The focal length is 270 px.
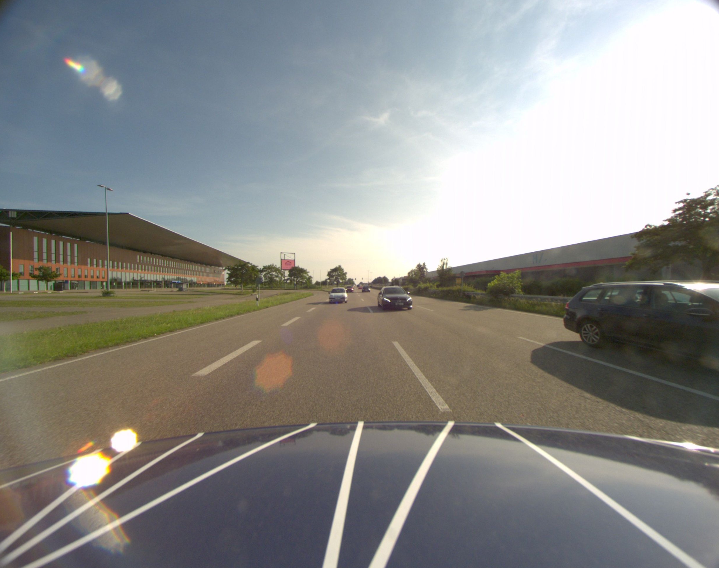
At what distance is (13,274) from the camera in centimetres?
5794

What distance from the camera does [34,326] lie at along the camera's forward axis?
1685cm

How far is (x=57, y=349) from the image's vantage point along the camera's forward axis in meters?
7.51

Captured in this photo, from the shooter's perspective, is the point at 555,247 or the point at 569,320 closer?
the point at 569,320

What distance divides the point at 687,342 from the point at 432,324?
6.98 meters

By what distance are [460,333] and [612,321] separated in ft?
13.3

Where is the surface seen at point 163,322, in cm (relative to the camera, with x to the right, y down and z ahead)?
(-891, 177, 1217)

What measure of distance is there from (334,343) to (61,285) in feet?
324

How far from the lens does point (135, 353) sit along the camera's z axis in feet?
23.7

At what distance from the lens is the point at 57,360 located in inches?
248

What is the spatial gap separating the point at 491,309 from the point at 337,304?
1269cm

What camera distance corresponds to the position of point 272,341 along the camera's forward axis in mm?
8315

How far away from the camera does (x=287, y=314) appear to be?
54.6 ft

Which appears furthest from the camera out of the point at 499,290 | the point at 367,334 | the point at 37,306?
the point at 37,306

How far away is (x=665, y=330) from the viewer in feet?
15.5

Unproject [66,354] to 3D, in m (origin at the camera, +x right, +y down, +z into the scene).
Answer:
(-7.29, 1.76, 6.64)

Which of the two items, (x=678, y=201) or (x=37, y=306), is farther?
(x=37, y=306)

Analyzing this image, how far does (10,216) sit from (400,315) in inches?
4298

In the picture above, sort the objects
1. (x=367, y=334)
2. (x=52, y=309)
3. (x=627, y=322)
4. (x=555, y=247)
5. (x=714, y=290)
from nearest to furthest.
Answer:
(x=627, y=322), (x=367, y=334), (x=714, y=290), (x=52, y=309), (x=555, y=247)

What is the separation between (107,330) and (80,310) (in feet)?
72.5

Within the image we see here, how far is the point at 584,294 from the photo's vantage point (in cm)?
634

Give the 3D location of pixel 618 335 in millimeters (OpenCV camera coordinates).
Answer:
(5270, 1042, 5369)
